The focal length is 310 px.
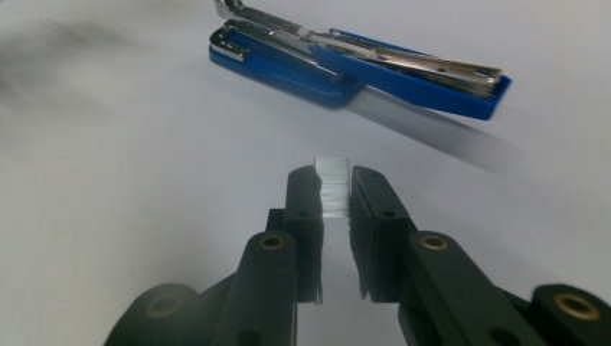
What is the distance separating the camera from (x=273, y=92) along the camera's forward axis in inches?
8.81

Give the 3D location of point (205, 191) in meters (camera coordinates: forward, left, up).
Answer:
(0.180, 0.057, -0.011)

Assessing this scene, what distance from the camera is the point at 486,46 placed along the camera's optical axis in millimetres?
225

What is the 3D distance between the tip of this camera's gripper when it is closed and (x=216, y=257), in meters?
0.08

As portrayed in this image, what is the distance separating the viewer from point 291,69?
21.9cm

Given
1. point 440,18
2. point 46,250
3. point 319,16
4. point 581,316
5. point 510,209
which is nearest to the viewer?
point 581,316

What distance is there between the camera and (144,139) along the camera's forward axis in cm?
21.3

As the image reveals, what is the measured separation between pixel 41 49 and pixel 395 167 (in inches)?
14.31

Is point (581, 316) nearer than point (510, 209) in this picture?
Yes

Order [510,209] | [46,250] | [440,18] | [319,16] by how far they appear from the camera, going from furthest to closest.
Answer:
[319,16], [440,18], [46,250], [510,209]

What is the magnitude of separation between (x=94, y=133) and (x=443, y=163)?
0.23 m

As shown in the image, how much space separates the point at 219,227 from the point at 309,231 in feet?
0.33

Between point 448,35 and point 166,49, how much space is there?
0.781 feet

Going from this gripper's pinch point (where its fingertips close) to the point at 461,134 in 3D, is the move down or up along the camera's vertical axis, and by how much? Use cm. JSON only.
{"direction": "up", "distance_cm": 2.8}

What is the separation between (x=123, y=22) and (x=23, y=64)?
99 millimetres

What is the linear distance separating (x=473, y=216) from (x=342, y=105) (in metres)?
0.10

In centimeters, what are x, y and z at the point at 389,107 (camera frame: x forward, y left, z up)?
(20.1, -5.4, 4.2)

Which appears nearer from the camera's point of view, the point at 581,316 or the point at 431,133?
the point at 581,316

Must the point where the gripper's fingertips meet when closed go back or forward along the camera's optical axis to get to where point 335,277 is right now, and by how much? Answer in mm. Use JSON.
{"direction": "forward", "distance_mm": 30}

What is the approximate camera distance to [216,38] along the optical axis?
247 millimetres

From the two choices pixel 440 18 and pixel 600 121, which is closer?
pixel 600 121

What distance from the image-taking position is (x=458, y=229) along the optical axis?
147 mm

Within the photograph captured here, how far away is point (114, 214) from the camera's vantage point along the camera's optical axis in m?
0.18

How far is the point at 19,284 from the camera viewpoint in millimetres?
160

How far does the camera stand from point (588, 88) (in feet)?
0.62

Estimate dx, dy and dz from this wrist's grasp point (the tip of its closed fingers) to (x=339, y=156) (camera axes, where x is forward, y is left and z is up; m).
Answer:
(0.070, -0.011, 0.016)

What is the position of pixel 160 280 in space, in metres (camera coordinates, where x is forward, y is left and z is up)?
(0.152, 0.070, -0.053)
